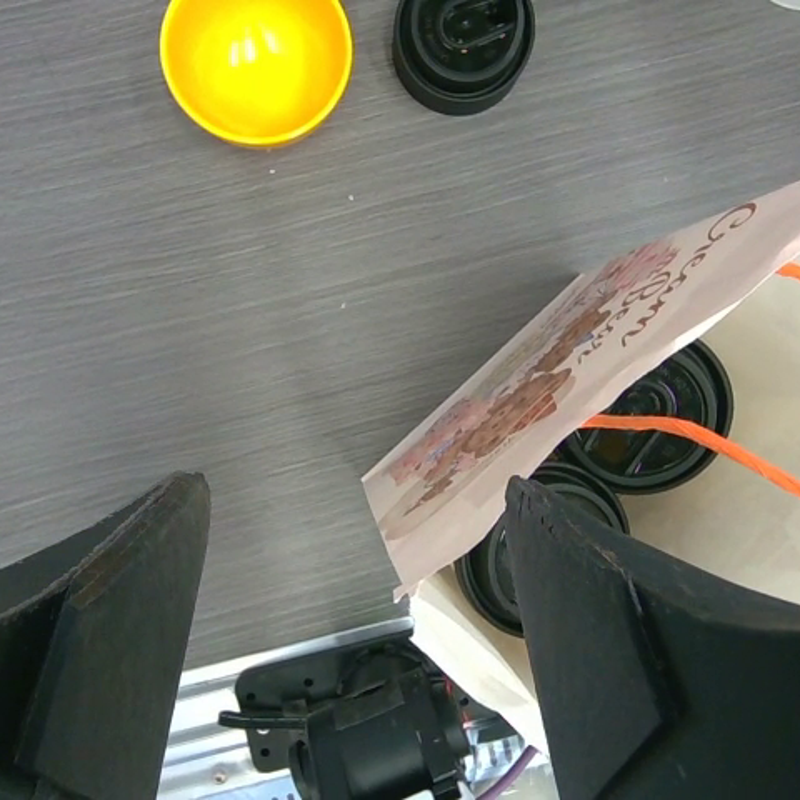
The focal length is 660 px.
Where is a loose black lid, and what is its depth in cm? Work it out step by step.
Location: (465, 47)
Opposite edges: (392, 58), (529, 58)
Size in the image = 529 - 392 = 137 px
True size ≈ 8.7 cm
Distance from the camera = focal length * true size / size in the image = 660 * 8.7 / 137 = 41.9 cm
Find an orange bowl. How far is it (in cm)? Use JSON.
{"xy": [257, 64], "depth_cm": 41.6}
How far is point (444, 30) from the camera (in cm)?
40.1
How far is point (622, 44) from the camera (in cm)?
44.7
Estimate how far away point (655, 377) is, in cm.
30.4
